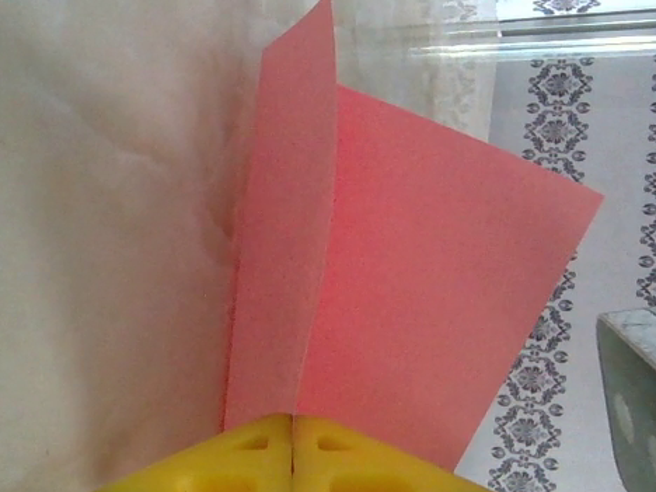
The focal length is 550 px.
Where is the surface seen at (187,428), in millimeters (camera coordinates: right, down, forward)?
(-29, 37, 111)

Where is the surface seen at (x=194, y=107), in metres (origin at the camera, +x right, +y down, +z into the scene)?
(-0.026, -0.027, 0.104)

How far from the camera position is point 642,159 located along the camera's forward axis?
2.155 ft

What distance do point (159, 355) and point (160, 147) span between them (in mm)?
38

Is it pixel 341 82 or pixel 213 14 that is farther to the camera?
pixel 341 82

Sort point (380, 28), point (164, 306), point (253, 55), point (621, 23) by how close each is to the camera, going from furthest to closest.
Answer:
point (621, 23), point (380, 28), point (253, 55), point (164, 306)

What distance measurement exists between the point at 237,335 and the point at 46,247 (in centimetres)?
5.5

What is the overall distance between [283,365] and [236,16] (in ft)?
0.239

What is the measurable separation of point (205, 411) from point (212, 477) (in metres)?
0.048

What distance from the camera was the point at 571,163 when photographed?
2.232ft

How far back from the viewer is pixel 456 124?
16.10 inches

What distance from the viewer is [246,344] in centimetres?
11.9

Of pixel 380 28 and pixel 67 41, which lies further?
pixel 380 28

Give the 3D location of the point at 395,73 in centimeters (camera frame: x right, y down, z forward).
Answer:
(2.9, -7.4, 23.9)

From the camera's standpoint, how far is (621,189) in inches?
25.92

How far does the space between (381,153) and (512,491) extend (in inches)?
24.19

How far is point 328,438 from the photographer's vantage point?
0.272 ft

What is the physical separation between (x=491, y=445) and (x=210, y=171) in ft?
2.078

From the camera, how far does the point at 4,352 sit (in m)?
0.069

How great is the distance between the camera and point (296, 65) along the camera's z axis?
115 mm

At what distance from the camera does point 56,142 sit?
7.4 centimetres

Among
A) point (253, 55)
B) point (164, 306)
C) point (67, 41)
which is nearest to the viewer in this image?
point (67, 41)

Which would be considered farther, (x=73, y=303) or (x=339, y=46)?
(x=339, y=46)
